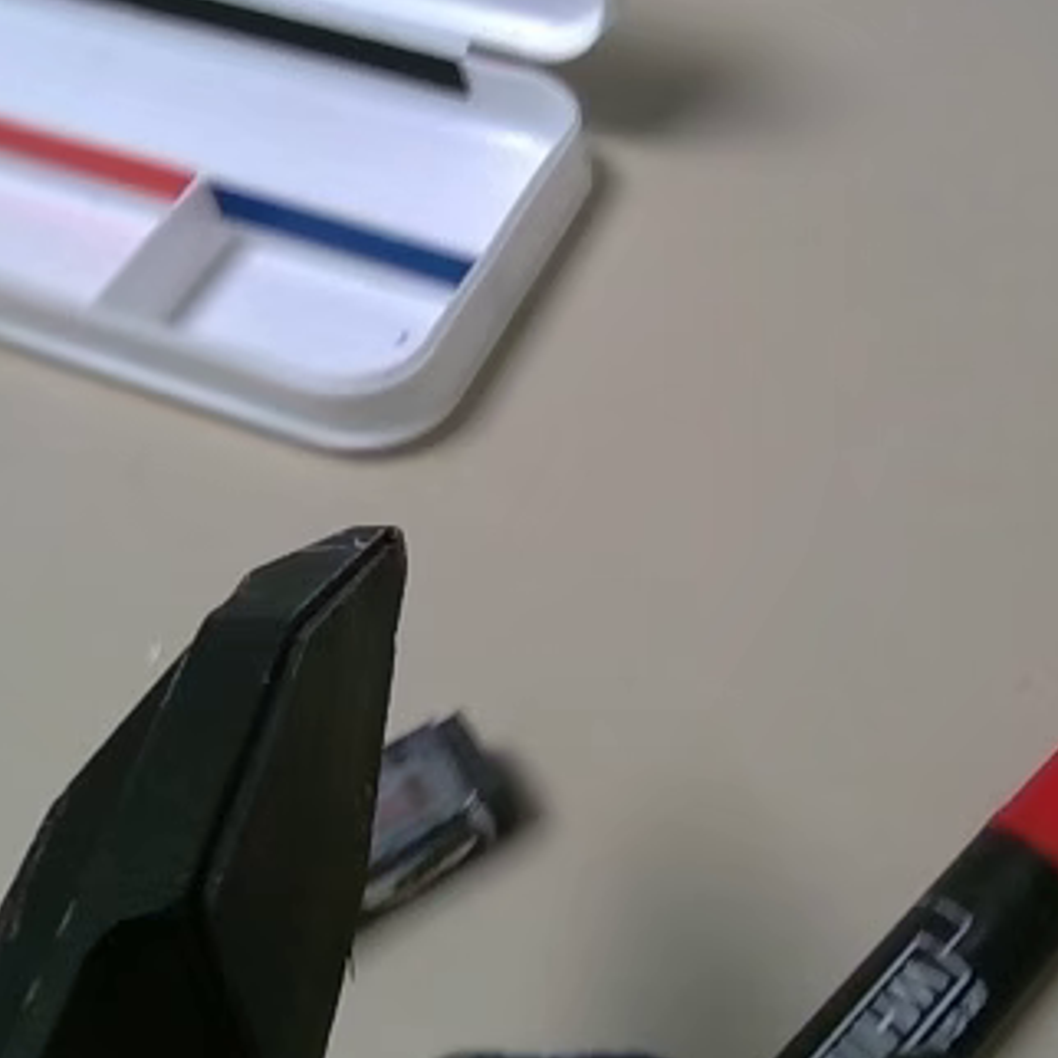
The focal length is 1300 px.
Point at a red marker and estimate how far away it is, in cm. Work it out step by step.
Position in the image: (1007, 908)
Edges: (943, 872), (1048, 967)
Apparent size = sqrt((1048 - 943)^2 + (967 - 872)^2) = 142 px
Physical size ≈ 1.7 cm
Distance from the camera = focal length * physical size / apparent size = 1300 * 1.7 / 142 = 15.6 cm
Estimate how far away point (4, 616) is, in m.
0.204
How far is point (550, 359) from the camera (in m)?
0.233
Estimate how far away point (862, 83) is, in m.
0.269
